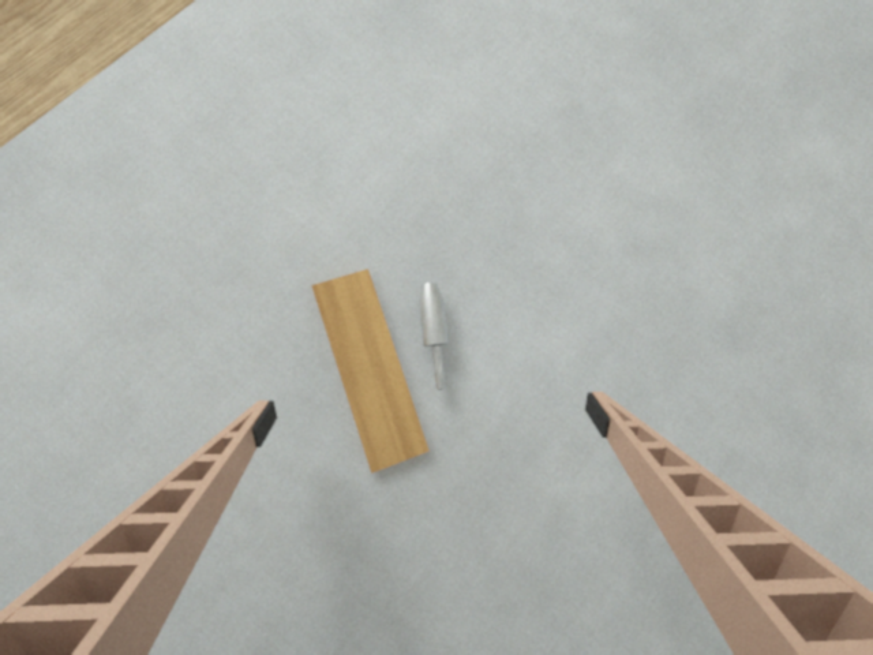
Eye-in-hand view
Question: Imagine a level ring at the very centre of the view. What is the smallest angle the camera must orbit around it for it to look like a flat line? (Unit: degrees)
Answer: About 79 deg.

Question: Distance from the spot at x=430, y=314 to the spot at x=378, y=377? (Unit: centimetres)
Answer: About 3.2 centimeters.

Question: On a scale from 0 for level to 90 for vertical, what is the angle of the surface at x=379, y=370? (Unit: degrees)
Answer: About 0 deg.

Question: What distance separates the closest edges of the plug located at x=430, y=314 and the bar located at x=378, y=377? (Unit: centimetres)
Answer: About 1.0 centimeters.

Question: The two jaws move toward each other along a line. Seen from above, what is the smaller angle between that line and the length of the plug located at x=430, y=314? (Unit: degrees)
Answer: About 85 deg.

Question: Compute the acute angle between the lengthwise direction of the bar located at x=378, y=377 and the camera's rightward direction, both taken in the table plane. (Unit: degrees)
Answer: About 71 deg.

